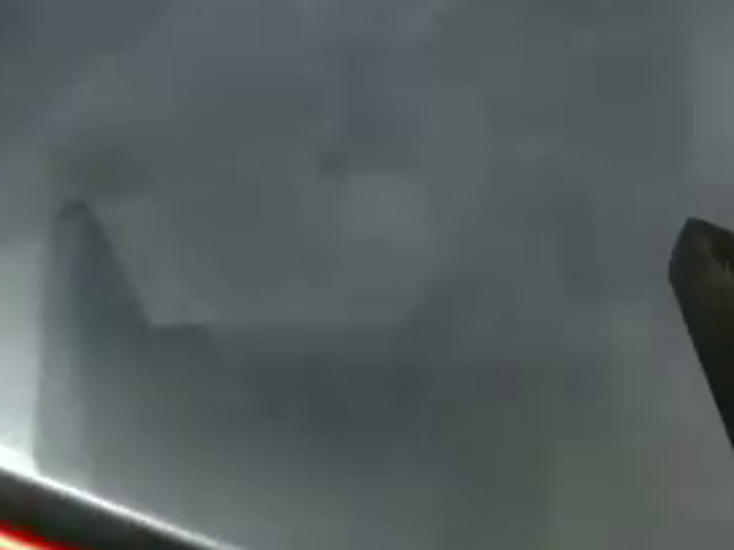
Q: Tell me the distance from the viewpoint to the point at (258,6). Use m.
A: About 0.173 m.
Q: Tell me the distance from the viewpoint to the point at (413,396). Use m.
A: About 0.168 m.
Q: Tell me the distance from the viewpoint to the point at (621,394). Use m.
A: About 0.175 m.
Q: Tell me the distance from the viewpoint to the point at (383,315). Use m.
A: About 0.169 m.
Q: Tell me the distance from the viewpoint to the point at (166,548). Use m.
A: About 0.157 m.
Q: Tell me the distance from the viewpoint to the point at (14,139). Use m.
A: About 0.162 m.
Q: The point at (429,342) is how far from the camera (m)?
A: About 0.170 m from the camera.
Q: Estimate the true distance between the point at (166,548) and the point at (258,6). Use m.
A: About 0.104 m.
